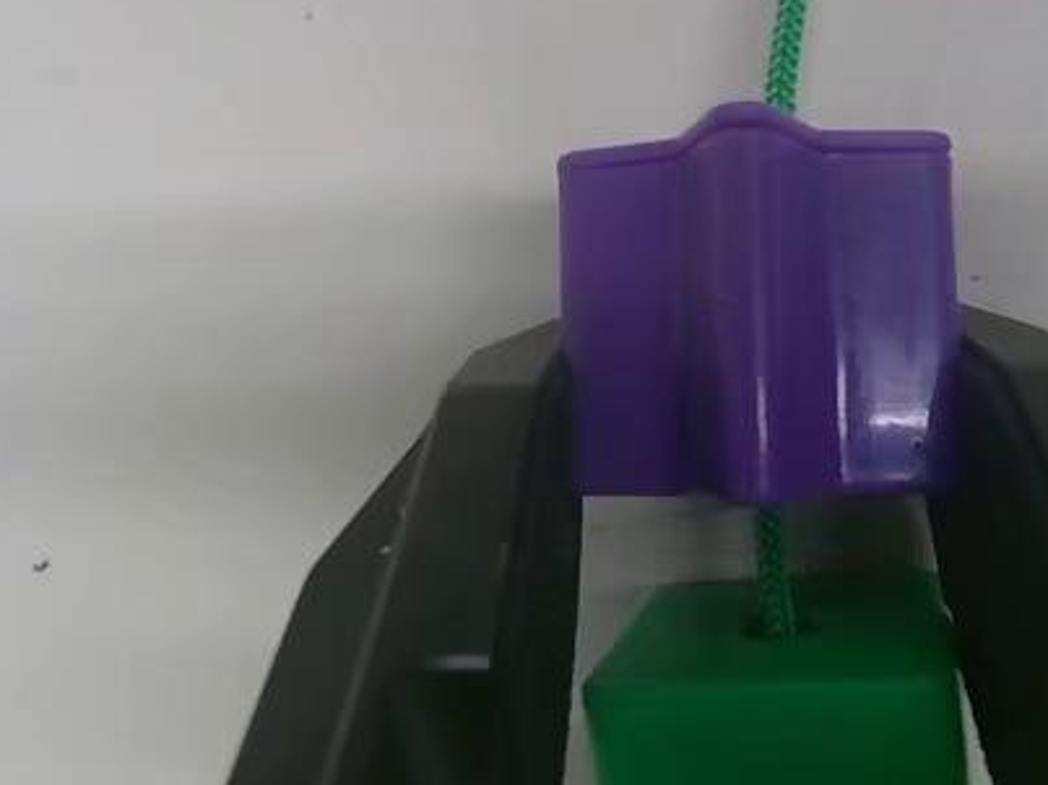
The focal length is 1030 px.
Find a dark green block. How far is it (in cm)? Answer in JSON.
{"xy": [771, 718], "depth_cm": 7.9}
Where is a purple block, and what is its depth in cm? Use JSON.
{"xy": [755, 310], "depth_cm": 7.6}
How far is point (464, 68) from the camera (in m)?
0.113
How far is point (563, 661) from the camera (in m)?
0.077
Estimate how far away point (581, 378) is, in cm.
8.4
